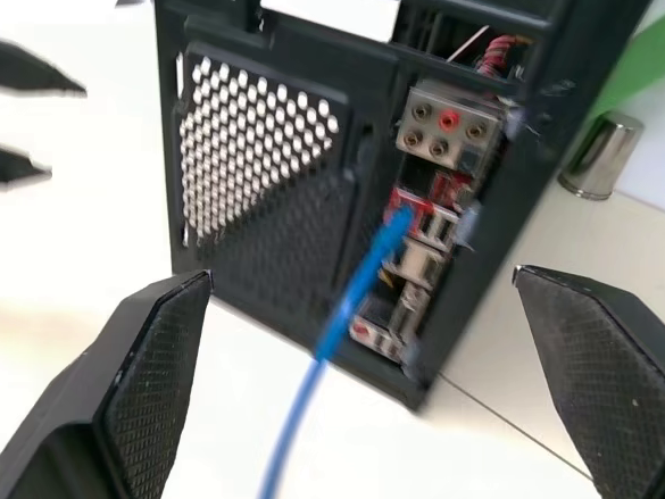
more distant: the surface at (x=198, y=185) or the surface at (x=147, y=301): surface at (x=198, y=185)
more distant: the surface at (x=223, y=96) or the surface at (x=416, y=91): surface at (x=223, y=96)
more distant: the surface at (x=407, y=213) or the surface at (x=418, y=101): surface at (x=407, y=213)
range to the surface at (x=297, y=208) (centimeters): 23
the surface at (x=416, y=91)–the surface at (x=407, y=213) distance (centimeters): 5
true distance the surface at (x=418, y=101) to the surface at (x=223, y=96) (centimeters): 9
